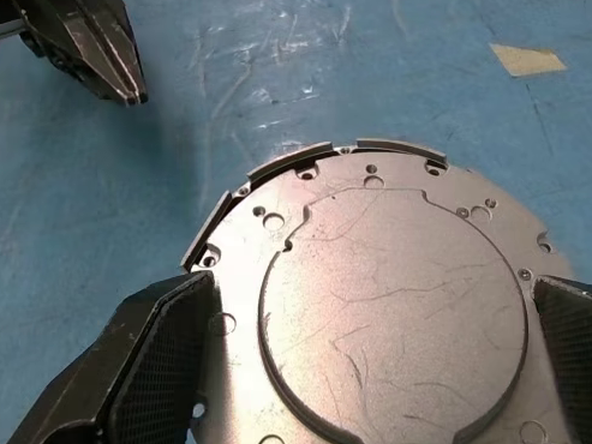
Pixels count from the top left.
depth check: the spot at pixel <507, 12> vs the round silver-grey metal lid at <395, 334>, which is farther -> The spot at pixel <507, 12> is further.
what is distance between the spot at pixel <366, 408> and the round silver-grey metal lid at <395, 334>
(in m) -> About 0.015 metres apart.
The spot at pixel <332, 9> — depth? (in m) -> The depth is 0.265 metres.
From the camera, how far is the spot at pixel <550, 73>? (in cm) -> Estimated at 20.4 centimetres.
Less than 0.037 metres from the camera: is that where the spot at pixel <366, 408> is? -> No.
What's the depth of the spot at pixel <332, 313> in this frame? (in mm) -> The spot at pixel <332, 313> sits about 90 millimetres away.
